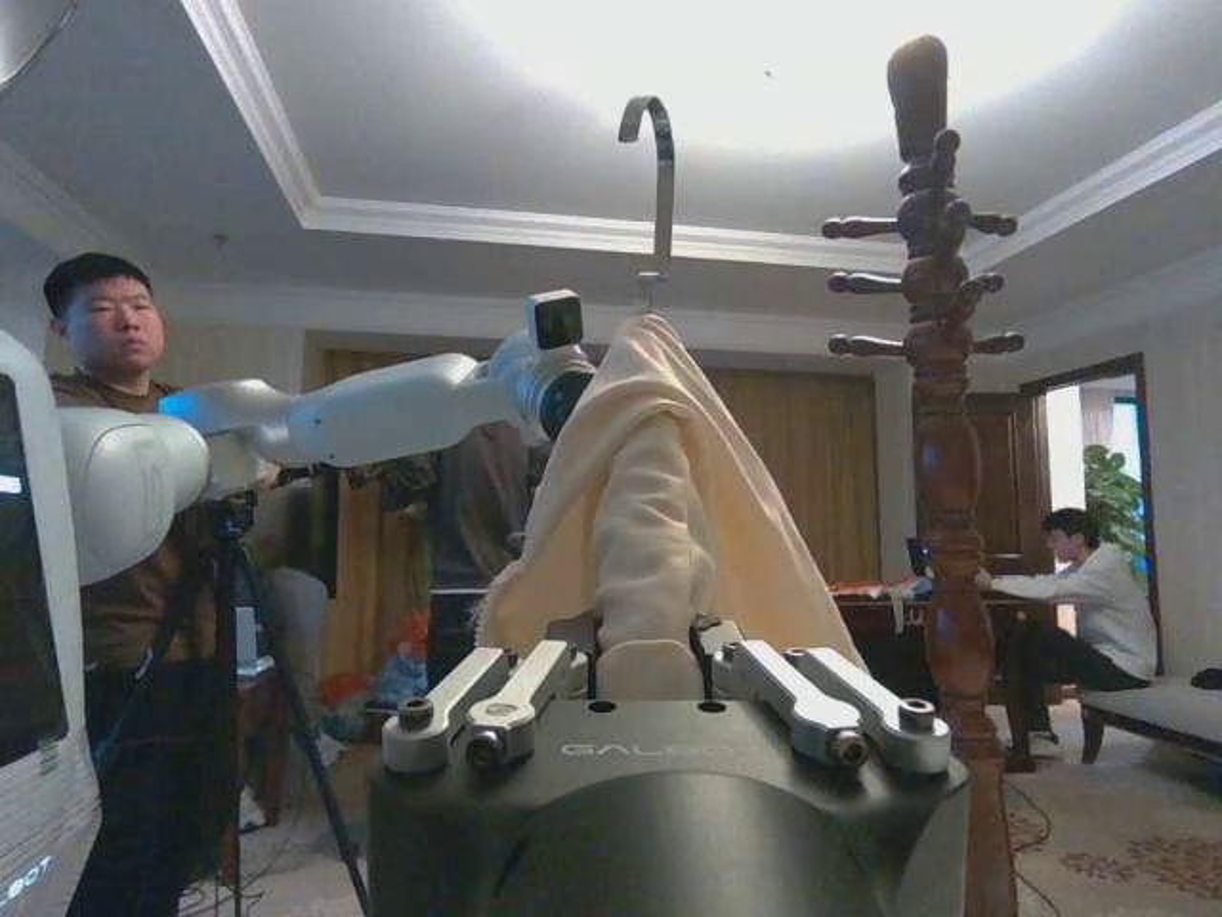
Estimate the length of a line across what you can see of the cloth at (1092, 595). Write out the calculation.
Physical size ≈ 37.7 cm
Endpoints: (1077, 620), (1121, 551)
Size in pixels = √((1121 - 1077)² + (620 - 551)²) = 82 px
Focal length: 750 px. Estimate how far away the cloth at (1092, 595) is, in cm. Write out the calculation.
Distance = focal length · physical size / size in pixels = 750 · 37.7 / 82 = 344.8 cm
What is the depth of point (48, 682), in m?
0.28
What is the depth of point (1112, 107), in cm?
268.0
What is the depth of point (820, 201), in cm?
345.8
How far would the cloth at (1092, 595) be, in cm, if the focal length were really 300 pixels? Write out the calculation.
Distance = focal length · physical size / size in pixels = 300 · 37.7 / 82 = 137.9 cm
